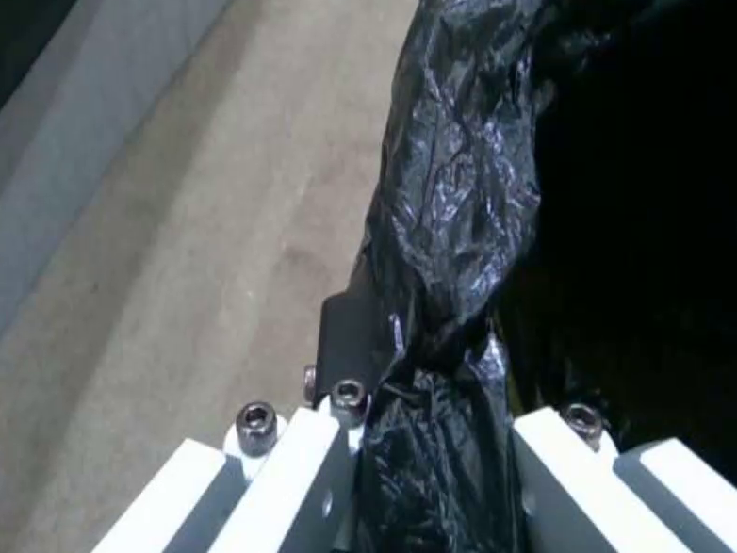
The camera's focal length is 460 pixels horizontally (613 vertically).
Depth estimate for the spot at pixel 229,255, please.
about 51.5 centimetres
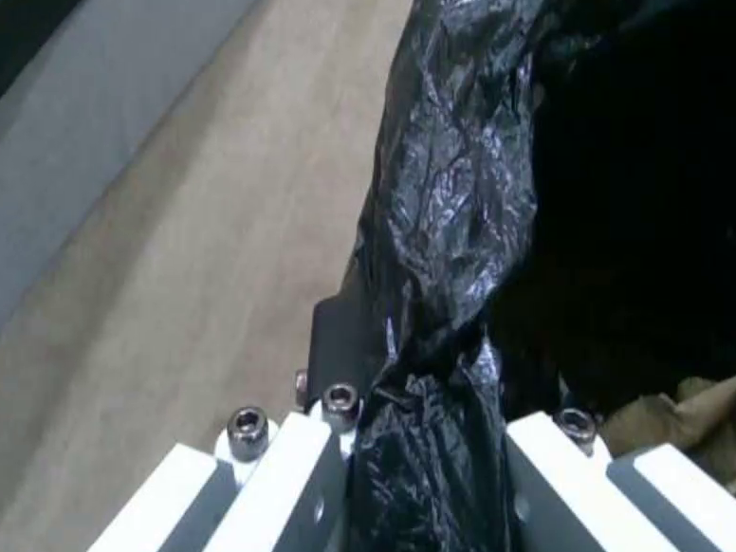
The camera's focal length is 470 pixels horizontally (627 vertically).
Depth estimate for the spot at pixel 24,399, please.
about 43.1 centimetres
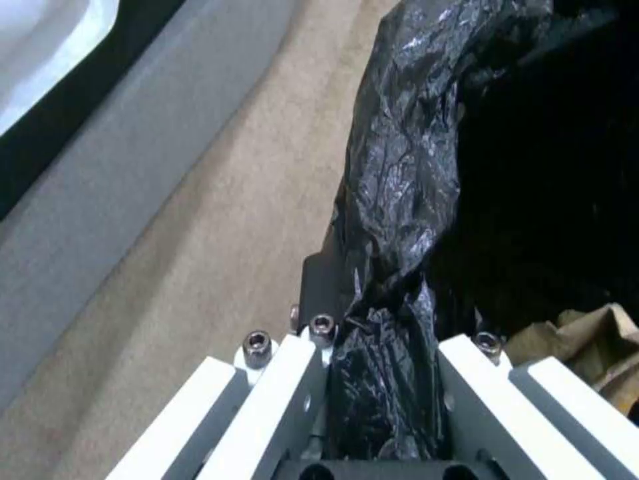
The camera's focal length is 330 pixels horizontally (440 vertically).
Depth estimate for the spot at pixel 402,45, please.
about 11.5 centimetres
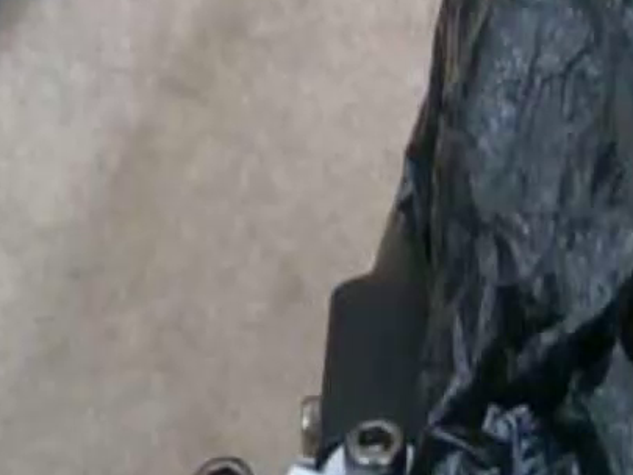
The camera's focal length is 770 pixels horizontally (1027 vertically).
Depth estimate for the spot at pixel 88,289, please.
about 47.8 centimetres
